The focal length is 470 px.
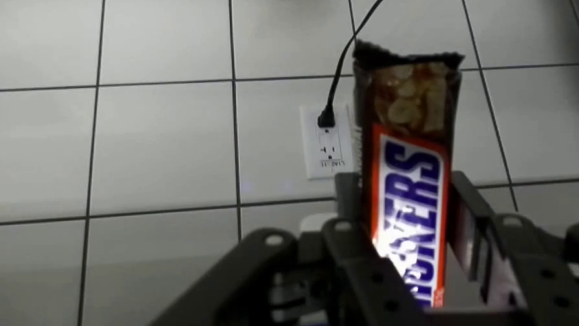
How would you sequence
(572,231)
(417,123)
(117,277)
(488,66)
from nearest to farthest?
(572,231)
(417,123)
(117,277)
(488,66)

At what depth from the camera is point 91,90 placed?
0.729m

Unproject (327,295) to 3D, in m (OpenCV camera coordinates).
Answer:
(0.010, 0.034, 0.122)

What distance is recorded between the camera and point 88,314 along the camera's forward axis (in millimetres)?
606

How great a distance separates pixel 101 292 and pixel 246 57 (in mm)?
401

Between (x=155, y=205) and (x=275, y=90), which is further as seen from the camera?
(x=275, y=90)

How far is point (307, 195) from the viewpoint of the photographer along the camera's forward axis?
67.8 centimetres

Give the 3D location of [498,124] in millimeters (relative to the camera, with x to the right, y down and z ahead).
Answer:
(327, -60, 724)

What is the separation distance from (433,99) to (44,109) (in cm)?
70.5

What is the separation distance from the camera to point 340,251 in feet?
0.375

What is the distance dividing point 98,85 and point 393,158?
0.681m

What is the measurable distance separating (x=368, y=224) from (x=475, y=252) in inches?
1.29

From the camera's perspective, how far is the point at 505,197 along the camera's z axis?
2.226 ft

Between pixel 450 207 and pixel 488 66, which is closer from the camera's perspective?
pixel 450 207

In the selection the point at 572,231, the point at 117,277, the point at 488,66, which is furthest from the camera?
the point at 488,66

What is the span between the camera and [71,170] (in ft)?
2.227

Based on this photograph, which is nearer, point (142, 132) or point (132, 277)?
point (132, 277)

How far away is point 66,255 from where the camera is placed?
2.079ft

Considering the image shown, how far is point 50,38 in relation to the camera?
29.99 inches

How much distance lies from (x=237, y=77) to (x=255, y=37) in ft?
0.269

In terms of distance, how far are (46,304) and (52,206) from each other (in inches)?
5.09

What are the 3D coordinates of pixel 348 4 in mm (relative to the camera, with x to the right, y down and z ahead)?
(102, -271, 802)

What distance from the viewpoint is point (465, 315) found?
94 millimetres
